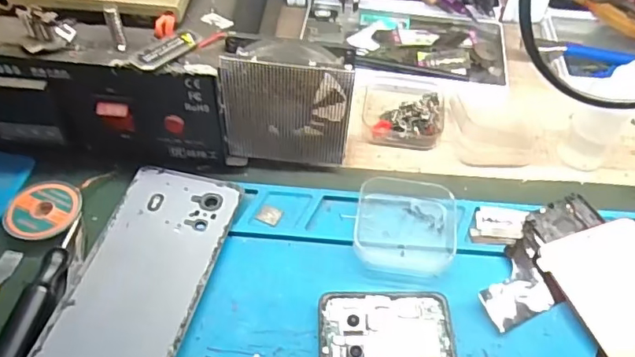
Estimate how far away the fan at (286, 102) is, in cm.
34.6
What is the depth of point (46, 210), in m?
0.324
